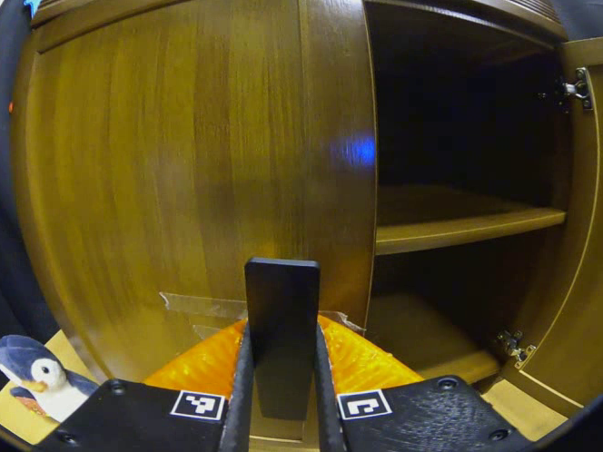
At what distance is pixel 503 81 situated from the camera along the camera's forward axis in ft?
0.846

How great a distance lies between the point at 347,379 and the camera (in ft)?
0.288

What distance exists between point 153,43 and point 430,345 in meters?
0.527

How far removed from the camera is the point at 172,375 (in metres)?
0.089

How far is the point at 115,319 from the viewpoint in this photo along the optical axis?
0.615 feet

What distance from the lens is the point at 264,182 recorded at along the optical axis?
0.465 feet

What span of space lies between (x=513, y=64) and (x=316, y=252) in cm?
34.6

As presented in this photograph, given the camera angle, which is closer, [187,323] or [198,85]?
[198,85]

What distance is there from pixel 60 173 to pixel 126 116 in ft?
0.254

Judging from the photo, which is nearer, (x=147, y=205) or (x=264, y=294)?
(x=264, y=294)

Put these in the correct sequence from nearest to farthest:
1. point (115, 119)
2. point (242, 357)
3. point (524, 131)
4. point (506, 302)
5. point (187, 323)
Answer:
1. point (242, 357)
2. point (115, 119)
3. point (187, 323)
4. point (524, 131)
5. point (506, 302)

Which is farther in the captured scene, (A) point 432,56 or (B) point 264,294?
(A) point 432,56

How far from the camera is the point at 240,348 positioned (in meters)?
0.117

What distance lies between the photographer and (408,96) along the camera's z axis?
40.8 cm

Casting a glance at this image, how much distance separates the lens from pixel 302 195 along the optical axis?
141 millimetres

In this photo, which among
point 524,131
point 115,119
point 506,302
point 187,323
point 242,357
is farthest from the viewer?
point 506,302

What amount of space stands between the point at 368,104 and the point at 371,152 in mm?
26

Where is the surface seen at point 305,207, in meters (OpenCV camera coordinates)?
(0.002, -0.010, 0.143)

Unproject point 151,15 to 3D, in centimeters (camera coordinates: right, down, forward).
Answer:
(-9.0, -13.8, 11.1)

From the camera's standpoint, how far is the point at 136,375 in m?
0.212

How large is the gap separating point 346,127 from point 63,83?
196 mm

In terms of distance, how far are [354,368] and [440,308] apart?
0.477 metres

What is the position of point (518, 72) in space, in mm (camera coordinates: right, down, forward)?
(264, -192, 224)
